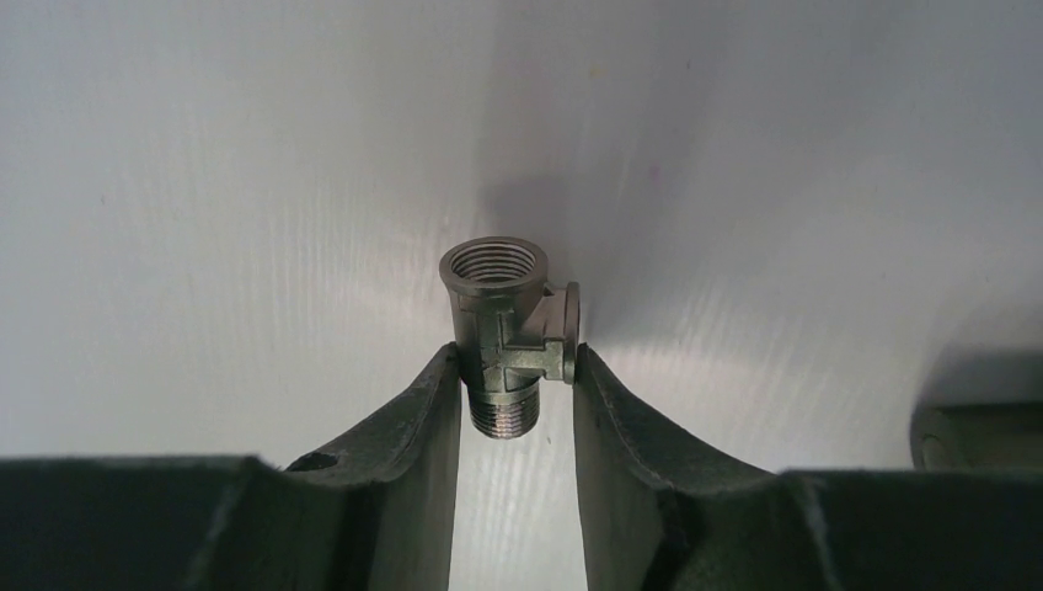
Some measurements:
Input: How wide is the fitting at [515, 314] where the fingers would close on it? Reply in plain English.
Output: Side to side, the width of the fitting at [515, 314] is about 0.030 metres.
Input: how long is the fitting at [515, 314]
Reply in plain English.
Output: The physical length of the fitting at [515, 314] comes to roughly 0.050 metres.
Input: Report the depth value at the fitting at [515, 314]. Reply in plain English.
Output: The fitting at [515, 314] sits 0.122 metres from the camera.
